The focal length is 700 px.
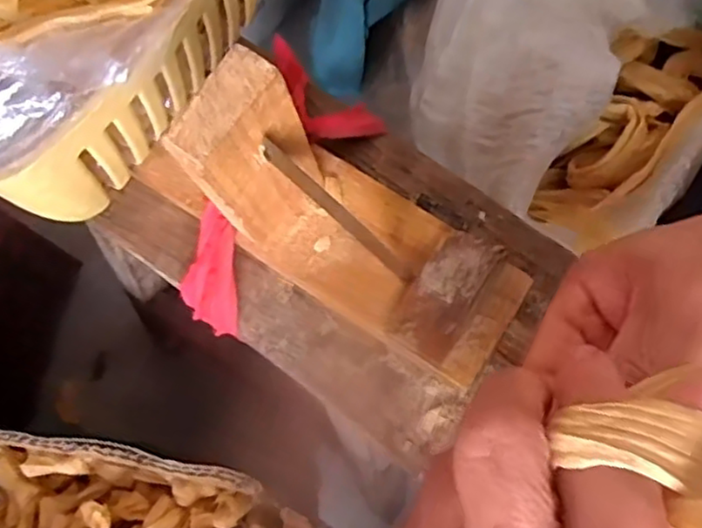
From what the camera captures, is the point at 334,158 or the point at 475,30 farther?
the point at 475,30

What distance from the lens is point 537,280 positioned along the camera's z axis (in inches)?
12.88

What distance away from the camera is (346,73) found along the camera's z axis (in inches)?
26.26

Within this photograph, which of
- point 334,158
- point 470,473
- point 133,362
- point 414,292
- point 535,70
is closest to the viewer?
point 470,473

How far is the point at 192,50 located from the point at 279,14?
0.416 metres

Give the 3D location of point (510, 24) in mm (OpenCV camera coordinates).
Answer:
(105, -157, 451)

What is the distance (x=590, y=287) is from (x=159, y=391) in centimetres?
59.2

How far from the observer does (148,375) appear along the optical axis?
2.412ft

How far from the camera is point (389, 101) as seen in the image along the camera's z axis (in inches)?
26.10

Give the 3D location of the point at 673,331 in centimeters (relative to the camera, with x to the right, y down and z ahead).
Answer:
(9.1, 1.9, 19.5)

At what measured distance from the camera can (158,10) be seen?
25.4cm

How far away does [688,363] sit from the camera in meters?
0.194

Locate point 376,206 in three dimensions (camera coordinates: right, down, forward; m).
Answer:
(0.012, -0.027, 0.320)

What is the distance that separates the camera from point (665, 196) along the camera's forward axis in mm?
444

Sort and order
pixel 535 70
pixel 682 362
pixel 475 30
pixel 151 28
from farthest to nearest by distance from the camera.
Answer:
1. pixel 475 30
2. pixel 535 70
3. pixel 151 28
4. pixel 682 362

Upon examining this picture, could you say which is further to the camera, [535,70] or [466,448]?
[535,70]

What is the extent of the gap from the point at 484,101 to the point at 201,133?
9.91 inches

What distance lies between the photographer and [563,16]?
0.477 meters

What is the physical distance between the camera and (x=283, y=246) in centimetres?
31.8

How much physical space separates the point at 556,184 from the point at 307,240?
319mm

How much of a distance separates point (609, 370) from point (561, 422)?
2.7 centimetres

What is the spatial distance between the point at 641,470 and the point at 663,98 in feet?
1.601

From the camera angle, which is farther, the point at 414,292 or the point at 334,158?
the point at 334,158
